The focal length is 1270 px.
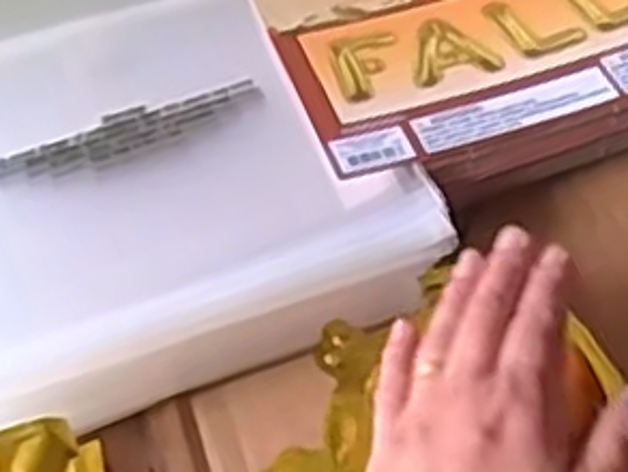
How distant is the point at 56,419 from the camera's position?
0.489 meters

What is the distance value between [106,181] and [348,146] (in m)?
0.109

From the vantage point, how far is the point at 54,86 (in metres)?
0.626

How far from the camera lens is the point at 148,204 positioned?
1.848 feet

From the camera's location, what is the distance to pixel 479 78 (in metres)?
0.573

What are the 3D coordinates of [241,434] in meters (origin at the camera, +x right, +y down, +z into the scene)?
(-0.026, 0.075, 0.499)

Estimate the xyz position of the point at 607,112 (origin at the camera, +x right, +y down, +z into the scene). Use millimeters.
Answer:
(129, -54, 546)

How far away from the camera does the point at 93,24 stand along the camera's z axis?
0.655 m

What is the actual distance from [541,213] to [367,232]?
85 mm

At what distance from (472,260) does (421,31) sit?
157mm

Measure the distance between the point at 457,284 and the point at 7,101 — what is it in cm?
25.4

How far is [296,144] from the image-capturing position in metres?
0.574

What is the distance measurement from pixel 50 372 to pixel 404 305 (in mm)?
134

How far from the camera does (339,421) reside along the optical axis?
48.9 centimetres

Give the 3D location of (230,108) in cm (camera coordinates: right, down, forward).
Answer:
(-3.8, -5.9, 60.0)

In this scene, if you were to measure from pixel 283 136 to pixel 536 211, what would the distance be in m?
0.119

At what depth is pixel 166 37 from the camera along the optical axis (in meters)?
0.635

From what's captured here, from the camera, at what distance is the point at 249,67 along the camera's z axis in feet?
2.010
